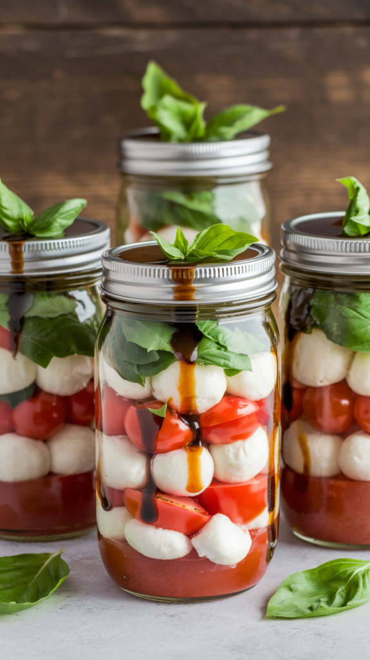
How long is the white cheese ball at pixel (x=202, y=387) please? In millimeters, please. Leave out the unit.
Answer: 31
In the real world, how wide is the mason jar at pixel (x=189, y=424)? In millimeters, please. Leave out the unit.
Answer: 79
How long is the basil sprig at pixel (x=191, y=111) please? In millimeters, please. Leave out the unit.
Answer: 84
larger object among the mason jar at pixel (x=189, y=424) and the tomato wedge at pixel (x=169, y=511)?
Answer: mason jar
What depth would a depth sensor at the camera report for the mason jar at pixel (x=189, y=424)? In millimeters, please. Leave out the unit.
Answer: 505
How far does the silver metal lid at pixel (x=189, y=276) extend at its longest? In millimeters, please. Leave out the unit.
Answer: 74
